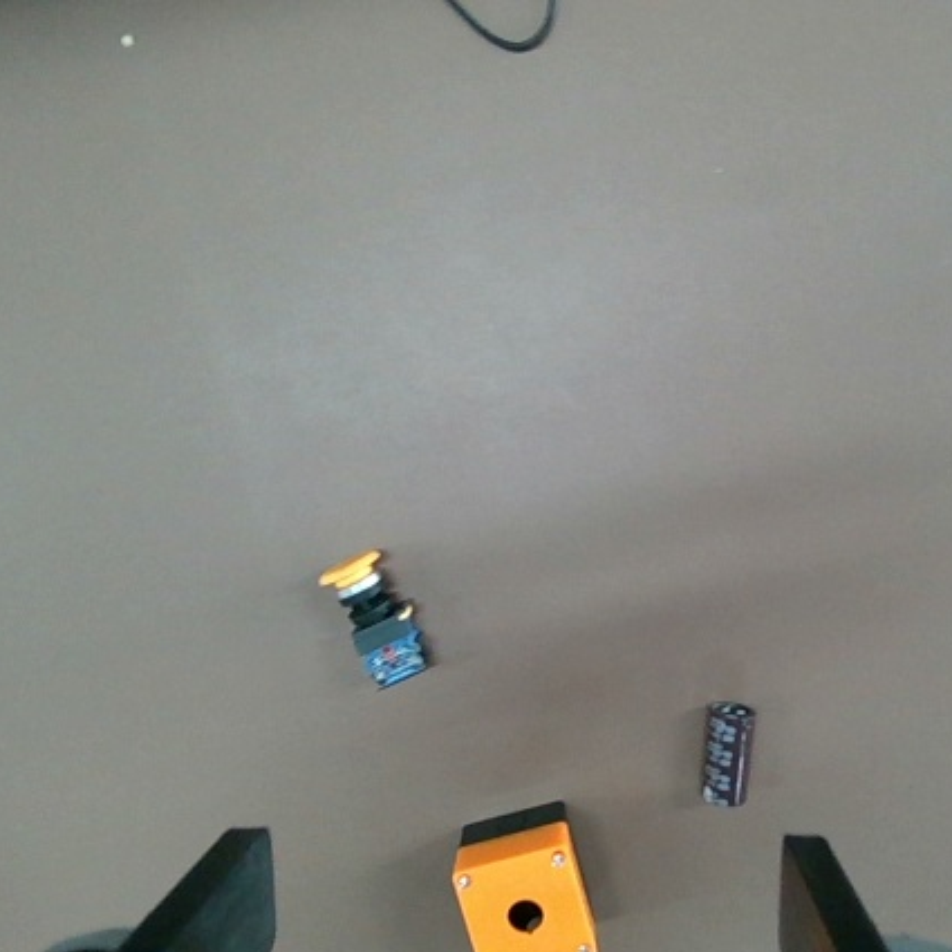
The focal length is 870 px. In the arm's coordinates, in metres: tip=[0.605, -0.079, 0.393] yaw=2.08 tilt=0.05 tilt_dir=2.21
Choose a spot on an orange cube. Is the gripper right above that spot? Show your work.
Orange cube: at (525, 903)
Where the gripper would land: (541, 566)
Offset right in the image ≈ -0.015 m
Offset up in the image ≈ -0.205 m
Image right, in the arm's axes = (cos(yaw), sin(yaw)) = (cos(2.08), sin(2.08)) = (-0.487, 0.873)
Image up, in the arm's axes = (-sin(yaw), cos(yaw)) = (-0.873, -0.487)
Move = offset right × image right + offset up × image up = -0.015 × (-0.487, 0.873) + (-0.205) × (-0.873, -0.487) = (0.186, 0.087) m
New position = tip + move = (0.605, -0.079) + (0.186, 0.087) = (0.791, 0.008) m
Length of the move = √(0.186² + 0.087²) = 0.205 m
Lined up (within 0.02 m)? 0.205 ≥ 0.02, so no
